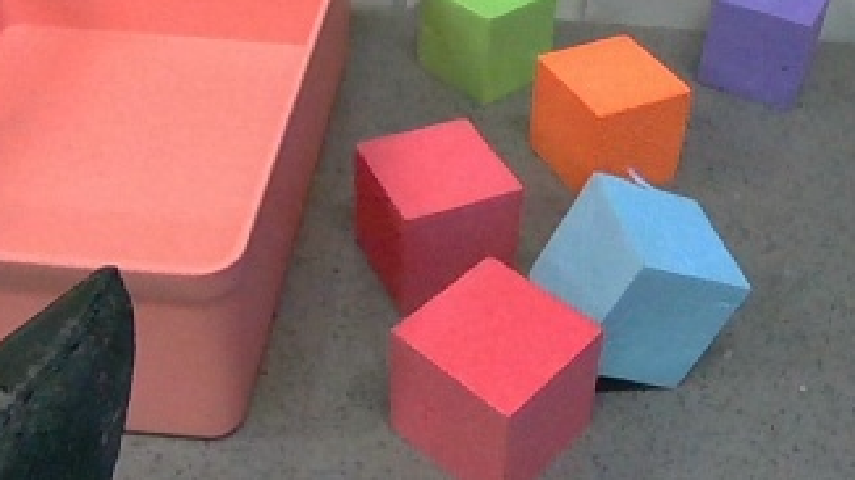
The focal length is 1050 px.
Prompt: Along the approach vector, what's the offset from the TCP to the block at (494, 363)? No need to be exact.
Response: Roughly 0.21 meters.

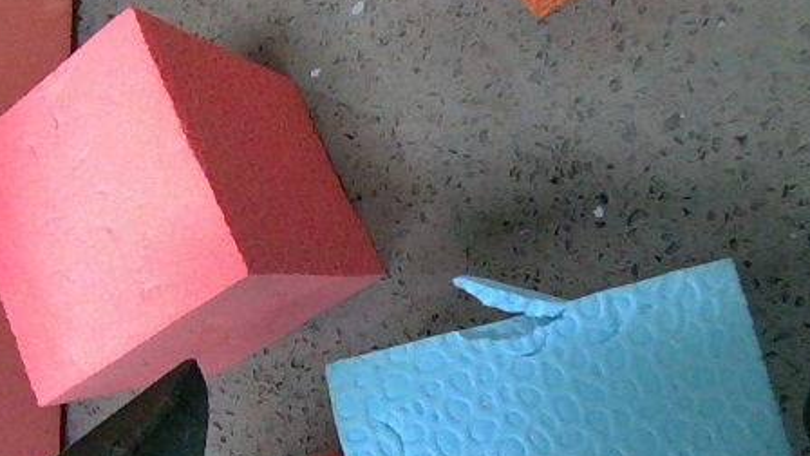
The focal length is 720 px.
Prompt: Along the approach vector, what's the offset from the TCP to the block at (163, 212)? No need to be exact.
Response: Roughly 0.04 meters.

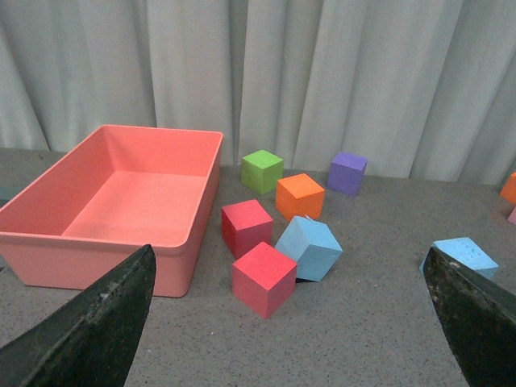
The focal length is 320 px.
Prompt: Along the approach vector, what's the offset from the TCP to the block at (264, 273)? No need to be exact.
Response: Roughly 0.21 meters.

